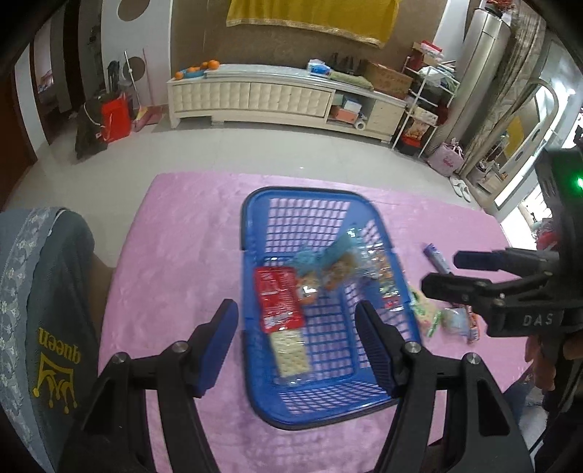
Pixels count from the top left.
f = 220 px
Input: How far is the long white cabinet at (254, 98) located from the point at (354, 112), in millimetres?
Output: about 672 millimetres
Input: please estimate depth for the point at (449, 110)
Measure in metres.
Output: about 1.171 metres
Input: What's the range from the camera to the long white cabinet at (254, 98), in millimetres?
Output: about 1159 millimetres
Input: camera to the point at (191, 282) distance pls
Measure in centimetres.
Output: about 29.4 centimetres
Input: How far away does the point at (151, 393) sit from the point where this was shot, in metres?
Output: about 0.193 metres
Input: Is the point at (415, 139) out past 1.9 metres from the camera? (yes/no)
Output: no
